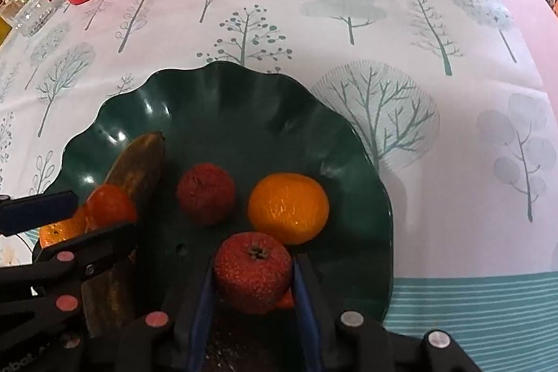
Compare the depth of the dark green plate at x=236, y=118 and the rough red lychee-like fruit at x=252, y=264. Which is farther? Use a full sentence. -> Seen from the camera, of the dark green plate at x=236, y=118 and the rough red lychee-like fruit at x=252, y=264 the further one is the dark green plate.
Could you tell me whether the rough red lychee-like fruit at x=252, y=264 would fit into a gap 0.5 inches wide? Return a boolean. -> false
